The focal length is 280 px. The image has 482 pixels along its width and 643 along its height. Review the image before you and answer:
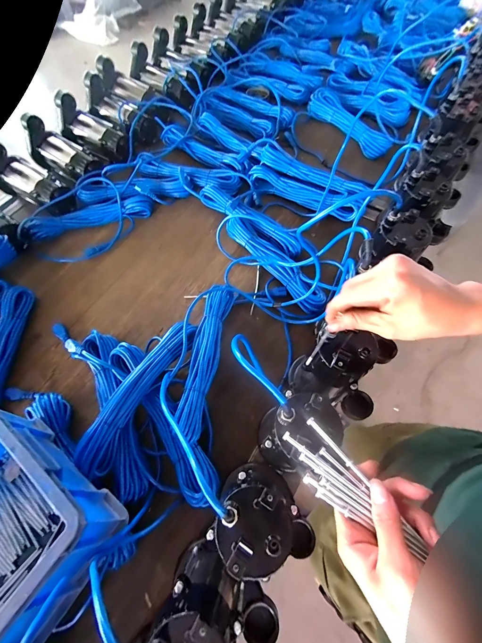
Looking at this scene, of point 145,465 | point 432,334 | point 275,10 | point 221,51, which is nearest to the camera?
point 432,334

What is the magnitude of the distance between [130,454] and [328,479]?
15.60 inches

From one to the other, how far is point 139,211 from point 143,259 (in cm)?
14.6

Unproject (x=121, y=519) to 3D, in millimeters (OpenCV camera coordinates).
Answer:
(-184, 306, 434)

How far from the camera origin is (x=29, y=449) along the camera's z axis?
397 millimetres

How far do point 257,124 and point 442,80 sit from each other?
2.331ft

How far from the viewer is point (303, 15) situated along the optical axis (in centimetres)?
136.7

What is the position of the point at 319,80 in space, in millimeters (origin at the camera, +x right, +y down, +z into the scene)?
(310, -941, 1097)

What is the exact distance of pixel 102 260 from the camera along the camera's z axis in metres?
0.792

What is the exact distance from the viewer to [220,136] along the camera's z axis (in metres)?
0.959

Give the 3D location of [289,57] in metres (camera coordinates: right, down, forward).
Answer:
(0.207, -1.127, 1.198)

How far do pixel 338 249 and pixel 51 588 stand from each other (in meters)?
0.891

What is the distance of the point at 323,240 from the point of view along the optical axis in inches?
31.92

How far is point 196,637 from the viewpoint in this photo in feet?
0.873

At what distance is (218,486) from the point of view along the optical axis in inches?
19.77

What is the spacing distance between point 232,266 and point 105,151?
26.93 inches

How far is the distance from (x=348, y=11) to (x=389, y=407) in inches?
74.65

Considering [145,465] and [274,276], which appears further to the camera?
[274,276]

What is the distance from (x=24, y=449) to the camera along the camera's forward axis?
39.0 cm

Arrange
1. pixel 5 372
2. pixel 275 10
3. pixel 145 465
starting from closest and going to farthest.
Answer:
1. pixel 145 465
2. pixel 5 372
3. pixel 275 10

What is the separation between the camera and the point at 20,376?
66.9 centimetres

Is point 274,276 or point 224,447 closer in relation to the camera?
point 224,447
